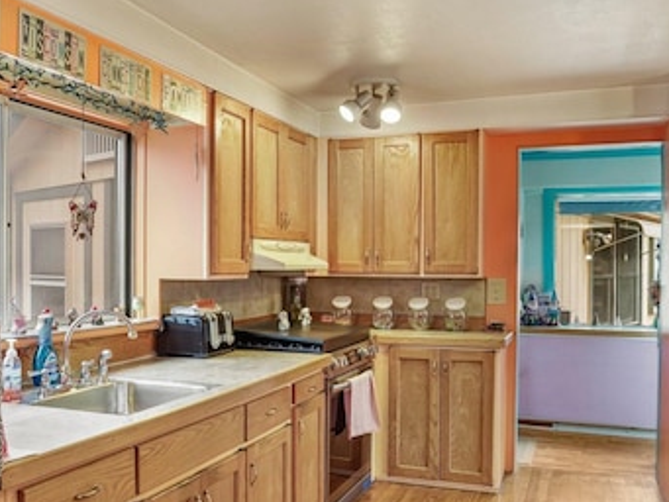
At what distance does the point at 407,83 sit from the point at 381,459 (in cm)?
229

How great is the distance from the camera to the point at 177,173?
319cm

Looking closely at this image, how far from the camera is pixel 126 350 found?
2.95 m

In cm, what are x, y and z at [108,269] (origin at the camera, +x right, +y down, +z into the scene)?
(-105, 9, 308)

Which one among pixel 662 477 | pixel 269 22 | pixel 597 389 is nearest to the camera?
pixel 269 22

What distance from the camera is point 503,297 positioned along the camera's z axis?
14.5 feet

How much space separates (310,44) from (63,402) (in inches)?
75.2

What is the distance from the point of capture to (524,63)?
3.52 m

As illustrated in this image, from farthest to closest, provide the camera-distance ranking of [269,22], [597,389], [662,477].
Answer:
1. [597,389]
2. [662,477]
3. [269,22]

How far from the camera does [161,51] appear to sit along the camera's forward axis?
2863 millimetres

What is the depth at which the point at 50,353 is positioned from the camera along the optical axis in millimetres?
2392

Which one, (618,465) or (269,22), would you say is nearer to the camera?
(269,22)

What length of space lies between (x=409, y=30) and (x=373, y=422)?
6.72 feet

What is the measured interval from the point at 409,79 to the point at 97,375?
231 centimetres

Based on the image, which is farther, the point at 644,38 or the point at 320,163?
the point at 320,163

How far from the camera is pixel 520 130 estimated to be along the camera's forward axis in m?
4.32

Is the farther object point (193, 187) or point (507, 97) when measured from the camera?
point (507, 97)

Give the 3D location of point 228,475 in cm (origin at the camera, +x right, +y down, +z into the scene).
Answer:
(-39, 82, 244)

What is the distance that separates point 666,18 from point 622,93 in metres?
1.19

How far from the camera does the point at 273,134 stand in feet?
12.7

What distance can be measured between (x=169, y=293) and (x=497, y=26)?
1.94 meters

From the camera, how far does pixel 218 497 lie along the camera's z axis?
93.5 inches

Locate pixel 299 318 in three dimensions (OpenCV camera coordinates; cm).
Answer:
(-24, 46, 458)
